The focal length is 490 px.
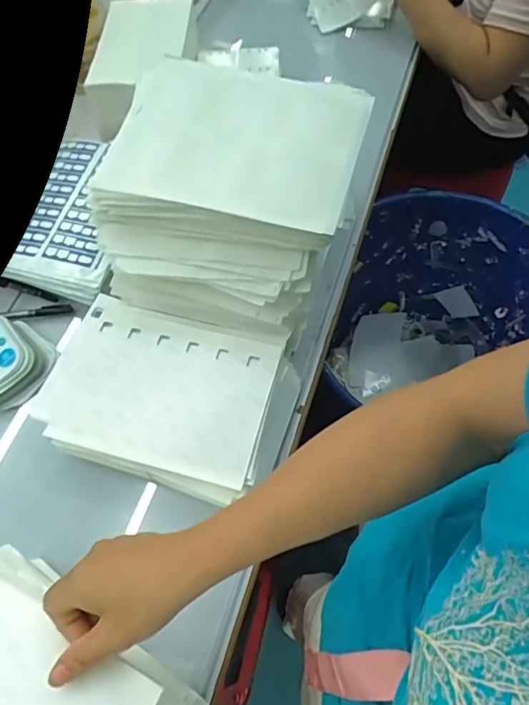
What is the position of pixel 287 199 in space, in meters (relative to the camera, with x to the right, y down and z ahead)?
(0.027, -0.175, 0.563)

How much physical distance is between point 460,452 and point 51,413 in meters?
0.43

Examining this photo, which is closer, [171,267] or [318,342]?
[171,267]

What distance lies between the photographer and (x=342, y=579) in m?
0.44

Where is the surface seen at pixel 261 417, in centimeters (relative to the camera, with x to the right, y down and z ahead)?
(-0.3, 7.0, 52.8)

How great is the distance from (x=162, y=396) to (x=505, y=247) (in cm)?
82.2

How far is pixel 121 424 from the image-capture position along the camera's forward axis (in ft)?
1.77

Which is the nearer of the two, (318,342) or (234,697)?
(318,342)

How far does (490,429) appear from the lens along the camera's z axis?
295 mm

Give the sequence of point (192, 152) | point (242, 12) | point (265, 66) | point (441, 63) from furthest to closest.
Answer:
point (242, 12), point (441, 63), point (265, 66), point (192, 152)

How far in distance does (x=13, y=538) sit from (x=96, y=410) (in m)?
0.16

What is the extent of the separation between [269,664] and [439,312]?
3.013ft

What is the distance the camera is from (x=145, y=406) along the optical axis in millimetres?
549

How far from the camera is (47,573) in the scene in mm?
493

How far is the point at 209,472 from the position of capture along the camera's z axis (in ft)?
1.67

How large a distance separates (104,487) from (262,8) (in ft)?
3.62

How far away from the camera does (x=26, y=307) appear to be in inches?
26.45

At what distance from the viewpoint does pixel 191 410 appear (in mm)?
546

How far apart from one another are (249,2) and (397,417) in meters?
1.19

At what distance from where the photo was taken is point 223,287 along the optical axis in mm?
552

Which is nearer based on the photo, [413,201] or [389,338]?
[413,201]

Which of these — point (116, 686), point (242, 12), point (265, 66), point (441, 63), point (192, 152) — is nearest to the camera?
point (116, 686)

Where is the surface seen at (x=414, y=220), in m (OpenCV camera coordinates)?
(0.322, -0.284, 1.058)
